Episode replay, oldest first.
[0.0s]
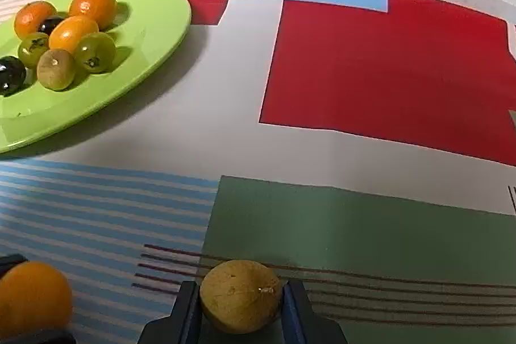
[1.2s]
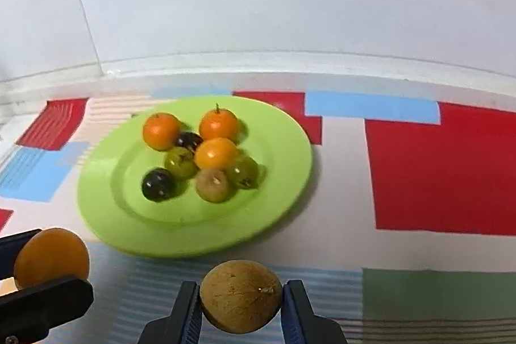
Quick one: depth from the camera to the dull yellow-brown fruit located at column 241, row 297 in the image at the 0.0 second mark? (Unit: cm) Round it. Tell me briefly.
Roughly 11 cm.
